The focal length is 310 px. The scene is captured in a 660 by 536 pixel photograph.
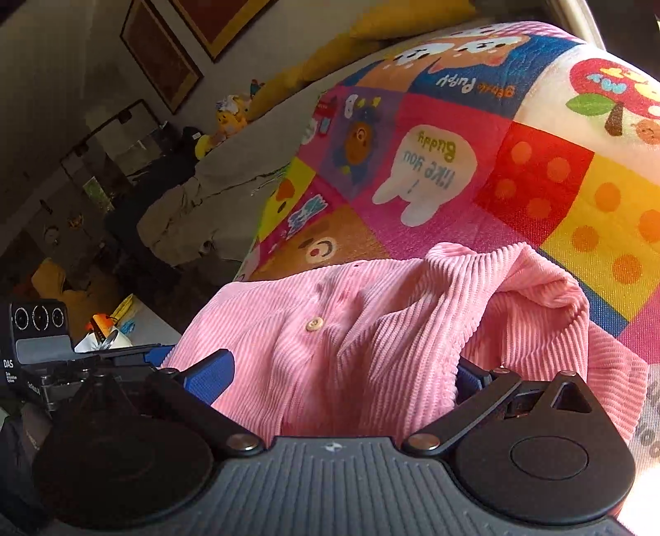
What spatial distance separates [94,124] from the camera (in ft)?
6.578

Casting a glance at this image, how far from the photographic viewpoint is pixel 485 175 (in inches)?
8.29

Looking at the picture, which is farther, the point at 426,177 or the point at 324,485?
the point at 426,177

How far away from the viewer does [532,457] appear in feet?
0.150

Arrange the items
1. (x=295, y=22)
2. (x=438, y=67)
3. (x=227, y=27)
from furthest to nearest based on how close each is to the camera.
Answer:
1. (x=227, y=27)
2. (x=295, y=22)
3. (x=438, y=67)

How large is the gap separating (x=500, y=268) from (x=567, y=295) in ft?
0.132

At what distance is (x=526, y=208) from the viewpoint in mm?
180

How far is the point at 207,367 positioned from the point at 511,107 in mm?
278

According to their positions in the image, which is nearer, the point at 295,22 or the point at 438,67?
the point at 438,67

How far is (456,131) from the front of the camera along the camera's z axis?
231 millimetres

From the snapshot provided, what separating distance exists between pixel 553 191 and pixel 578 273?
0.205 ft

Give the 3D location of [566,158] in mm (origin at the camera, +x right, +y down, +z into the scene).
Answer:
(165, -86, 160)

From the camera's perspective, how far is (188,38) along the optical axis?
3.464 feet

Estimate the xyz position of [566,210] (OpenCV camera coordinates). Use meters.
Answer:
(0.155, -0.046, 0.158)

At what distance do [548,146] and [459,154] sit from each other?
0.079 metres

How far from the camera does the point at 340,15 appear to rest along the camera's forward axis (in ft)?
2.324

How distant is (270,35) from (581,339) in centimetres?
125.4

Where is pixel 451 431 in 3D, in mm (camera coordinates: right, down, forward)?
(27, 35, 61)

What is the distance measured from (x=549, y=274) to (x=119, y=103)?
9.305ft

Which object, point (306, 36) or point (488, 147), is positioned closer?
point (488, 147)

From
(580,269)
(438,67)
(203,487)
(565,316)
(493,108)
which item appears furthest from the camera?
(438,67)

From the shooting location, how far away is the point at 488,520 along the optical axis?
1.33 inches

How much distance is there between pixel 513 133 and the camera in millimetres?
193
